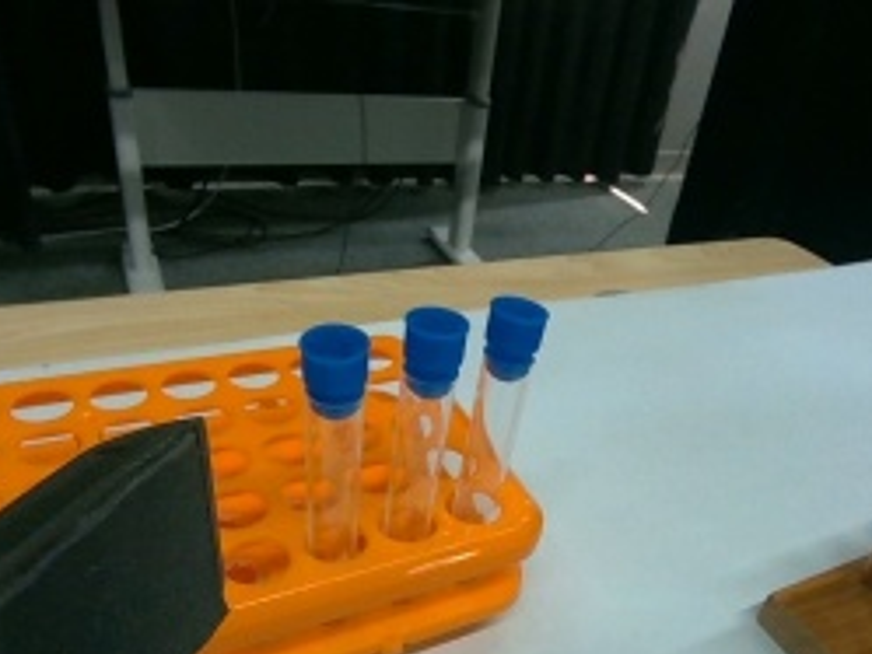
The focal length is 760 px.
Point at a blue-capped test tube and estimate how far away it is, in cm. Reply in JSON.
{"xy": [334, 340], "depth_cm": 17.9}
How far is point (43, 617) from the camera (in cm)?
5.9
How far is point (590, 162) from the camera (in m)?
2.52
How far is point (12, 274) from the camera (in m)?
1.56
